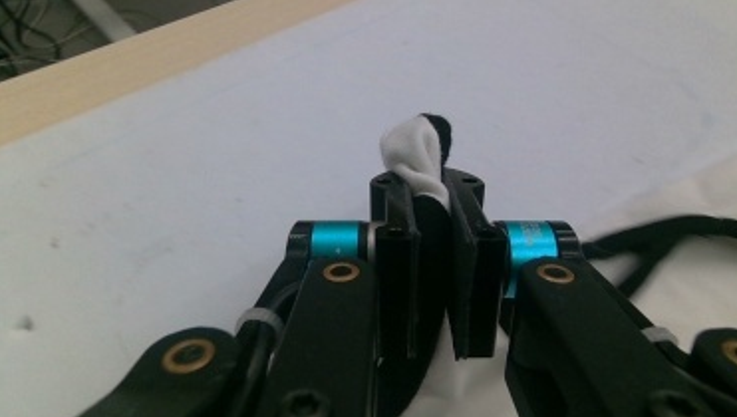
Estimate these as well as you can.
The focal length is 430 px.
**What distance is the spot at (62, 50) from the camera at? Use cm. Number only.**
125.5

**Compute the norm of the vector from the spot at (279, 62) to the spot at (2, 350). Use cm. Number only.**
17.2

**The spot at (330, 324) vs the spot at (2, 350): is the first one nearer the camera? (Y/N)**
Y

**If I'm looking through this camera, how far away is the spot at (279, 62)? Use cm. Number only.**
23.8

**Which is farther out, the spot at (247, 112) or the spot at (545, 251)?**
spot at (247, 112)

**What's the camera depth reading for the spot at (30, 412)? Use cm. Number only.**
13.9

